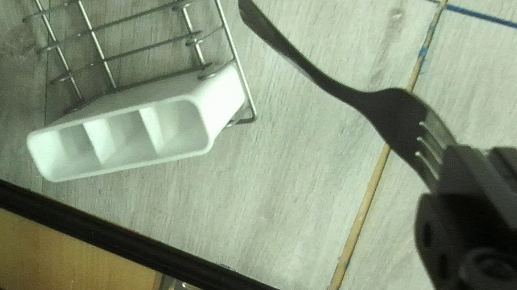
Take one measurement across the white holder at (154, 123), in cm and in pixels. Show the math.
Real size: about 17.2 cm
Edge pixels: (31, 154), (244, 101)
Size in pixels = sqrt((244 - 31)^2 + (154 - 101)^2) = 219 px
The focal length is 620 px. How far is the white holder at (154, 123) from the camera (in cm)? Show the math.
Depth = focal length * real size / size in pixels = 620 * 17.2 / 219 = 48.7 cm
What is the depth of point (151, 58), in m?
0.521
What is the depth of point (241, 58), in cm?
49.8
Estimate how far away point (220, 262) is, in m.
0.607
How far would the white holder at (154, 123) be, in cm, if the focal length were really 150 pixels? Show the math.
Depth = focal length * real size / size in pixels = 150 * 17.2 / 219 = 11.8 cm
